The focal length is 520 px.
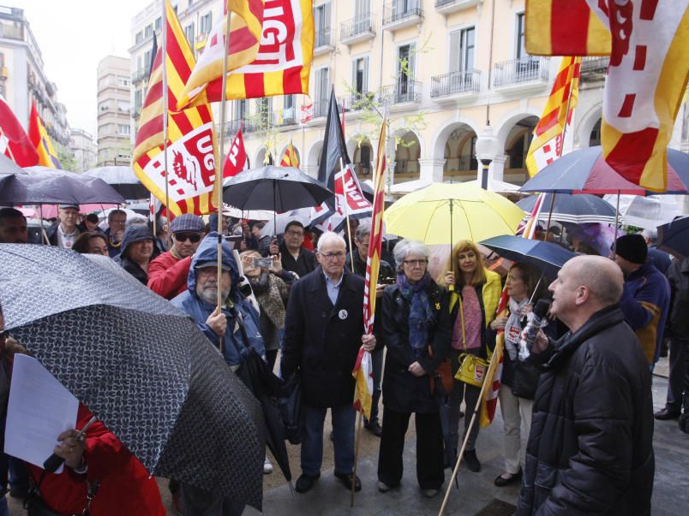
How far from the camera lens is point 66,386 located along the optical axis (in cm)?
128

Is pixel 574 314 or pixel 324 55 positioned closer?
pixel 574 314

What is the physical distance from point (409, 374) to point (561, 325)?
1.16 metres

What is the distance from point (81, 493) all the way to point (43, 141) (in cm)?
688

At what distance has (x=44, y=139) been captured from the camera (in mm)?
7517

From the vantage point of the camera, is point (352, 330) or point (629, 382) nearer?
point (629, 382)

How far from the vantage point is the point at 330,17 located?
2756 centimetres

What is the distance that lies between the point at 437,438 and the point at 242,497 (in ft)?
8.35

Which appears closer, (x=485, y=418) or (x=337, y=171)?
(x=485, y=418)

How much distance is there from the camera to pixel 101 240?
186 inches

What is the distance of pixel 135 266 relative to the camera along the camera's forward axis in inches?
180

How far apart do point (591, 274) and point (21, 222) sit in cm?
453

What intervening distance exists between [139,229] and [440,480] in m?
3.26

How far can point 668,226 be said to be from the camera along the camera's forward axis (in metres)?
5.58

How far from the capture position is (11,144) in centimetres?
538

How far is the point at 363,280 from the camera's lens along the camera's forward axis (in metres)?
4.11

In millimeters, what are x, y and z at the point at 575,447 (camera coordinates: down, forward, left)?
(794, 2166, -962)

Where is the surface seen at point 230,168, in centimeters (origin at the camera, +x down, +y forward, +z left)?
(-141, 809, 178)

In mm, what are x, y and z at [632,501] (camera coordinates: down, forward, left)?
(1024, 2185, -1207)

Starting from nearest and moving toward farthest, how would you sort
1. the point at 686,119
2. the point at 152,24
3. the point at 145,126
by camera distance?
the point at 145,126 < the point at 686,119 < the point at 152,24

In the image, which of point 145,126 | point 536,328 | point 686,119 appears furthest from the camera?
point 686,119

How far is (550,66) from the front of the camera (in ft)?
61.8

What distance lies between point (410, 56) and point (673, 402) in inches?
771
